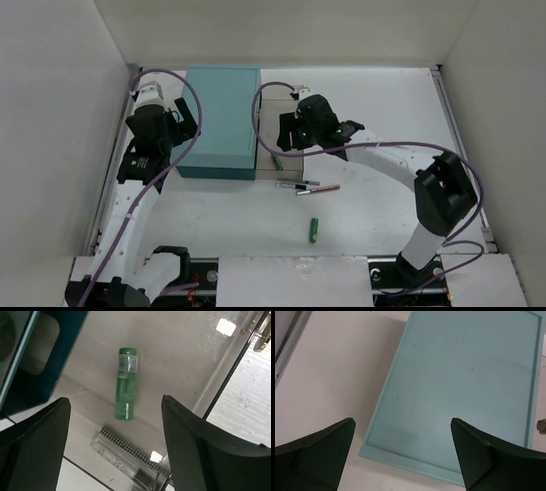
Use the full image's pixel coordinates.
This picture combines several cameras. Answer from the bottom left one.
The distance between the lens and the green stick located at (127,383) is 24 cm.
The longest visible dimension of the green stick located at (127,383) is 7 cm.
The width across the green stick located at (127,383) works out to 2 cm.
